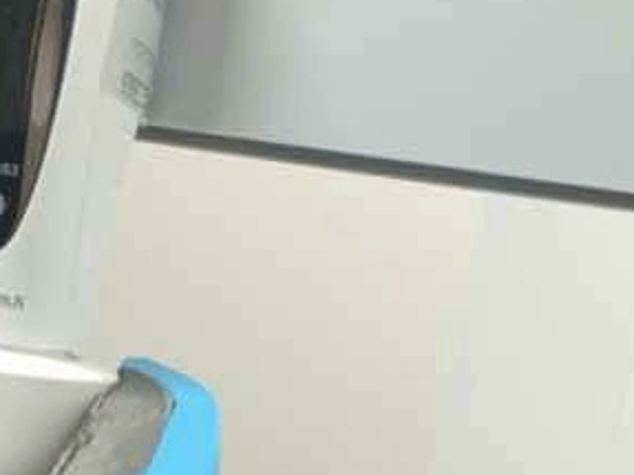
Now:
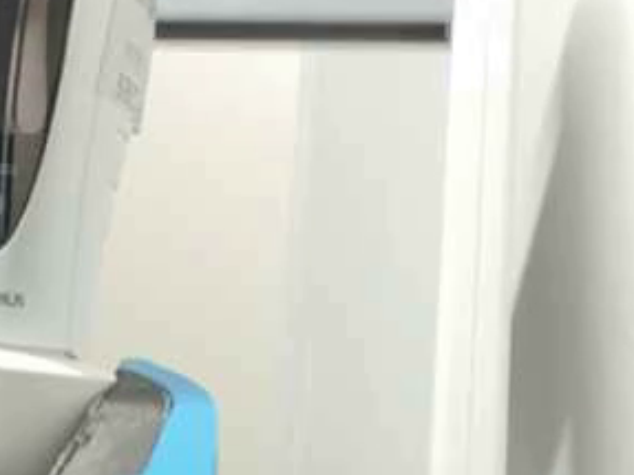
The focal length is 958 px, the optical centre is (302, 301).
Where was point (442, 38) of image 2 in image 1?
out of view
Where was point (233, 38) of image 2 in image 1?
[490, 191]
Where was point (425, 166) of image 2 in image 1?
out of view
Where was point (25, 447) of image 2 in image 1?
moved
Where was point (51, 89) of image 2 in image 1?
moved
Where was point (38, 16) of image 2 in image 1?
moved
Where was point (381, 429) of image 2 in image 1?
out of view
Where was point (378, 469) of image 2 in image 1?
out of view
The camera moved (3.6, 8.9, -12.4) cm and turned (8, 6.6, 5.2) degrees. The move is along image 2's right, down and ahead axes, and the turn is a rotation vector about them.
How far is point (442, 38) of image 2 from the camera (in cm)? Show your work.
Same point in image 1: out of view, so can't triangulate
Depth by eye ~ 30.5 cm
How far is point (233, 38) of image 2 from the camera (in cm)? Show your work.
Same point in image 1: (490, 191)
Lens distortion: small
Corrected for the turn = (490, 191) rotated by (-8, -6.6, -5.2) degrees = (372, 315)
Shift in y = 315 - 38 = 277 px
Pixels from centre = 315 - 301 = 14 px
Depth = (focal length * move down - pixels from centre * move ahead) / shift = (958 * 8.9 - 14 * (-12.4)) / 277 = (8526.2 - (-173.6)) / 277 = 8699.8 / 277 = 31.4 cm
